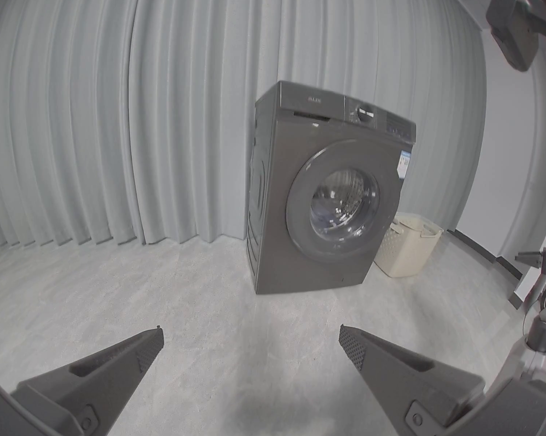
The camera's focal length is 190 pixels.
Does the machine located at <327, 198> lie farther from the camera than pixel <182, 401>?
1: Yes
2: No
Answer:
1
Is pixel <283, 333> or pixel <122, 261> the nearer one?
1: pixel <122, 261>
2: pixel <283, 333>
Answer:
2
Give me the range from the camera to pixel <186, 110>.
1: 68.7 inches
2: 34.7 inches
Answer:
2
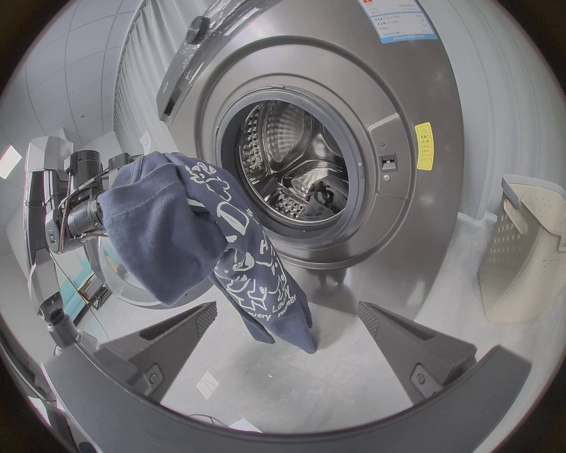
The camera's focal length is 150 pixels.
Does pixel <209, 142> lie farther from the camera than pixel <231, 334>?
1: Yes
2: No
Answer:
2
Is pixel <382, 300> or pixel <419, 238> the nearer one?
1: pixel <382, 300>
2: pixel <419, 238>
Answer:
2
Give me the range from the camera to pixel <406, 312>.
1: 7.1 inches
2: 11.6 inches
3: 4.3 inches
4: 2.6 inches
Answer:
2
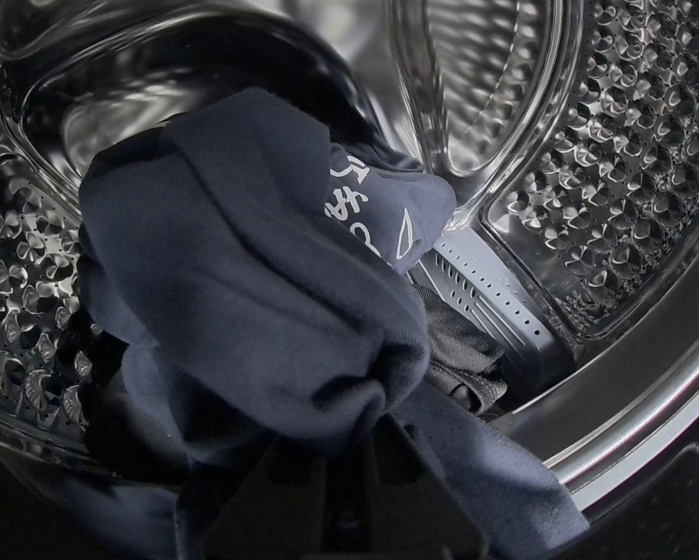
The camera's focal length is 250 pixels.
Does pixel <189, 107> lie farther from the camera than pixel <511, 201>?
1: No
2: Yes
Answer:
1
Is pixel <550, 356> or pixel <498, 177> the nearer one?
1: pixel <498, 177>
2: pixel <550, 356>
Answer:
2
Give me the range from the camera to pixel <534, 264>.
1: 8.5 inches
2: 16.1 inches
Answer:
1
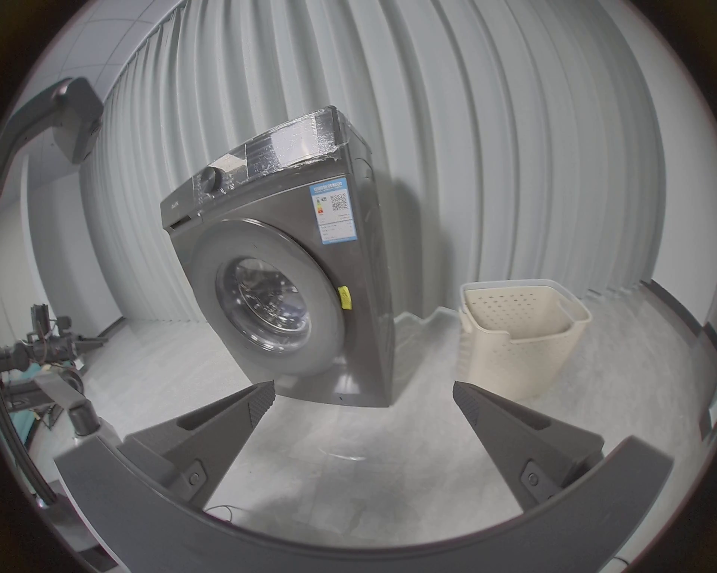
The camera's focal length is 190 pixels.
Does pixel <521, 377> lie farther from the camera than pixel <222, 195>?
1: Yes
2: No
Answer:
1
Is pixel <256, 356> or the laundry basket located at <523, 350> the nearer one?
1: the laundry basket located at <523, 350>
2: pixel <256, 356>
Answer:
1
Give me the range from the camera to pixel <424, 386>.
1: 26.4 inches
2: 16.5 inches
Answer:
1
